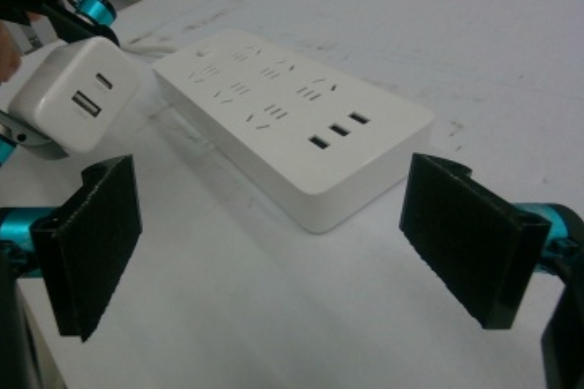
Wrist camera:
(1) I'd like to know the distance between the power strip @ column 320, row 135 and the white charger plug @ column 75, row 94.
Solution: 0.118 meters
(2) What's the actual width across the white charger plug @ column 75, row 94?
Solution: 0.041 meters
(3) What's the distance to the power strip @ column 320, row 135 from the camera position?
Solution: 0.187 meters
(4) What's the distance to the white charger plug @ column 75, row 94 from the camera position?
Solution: 0.141 meters
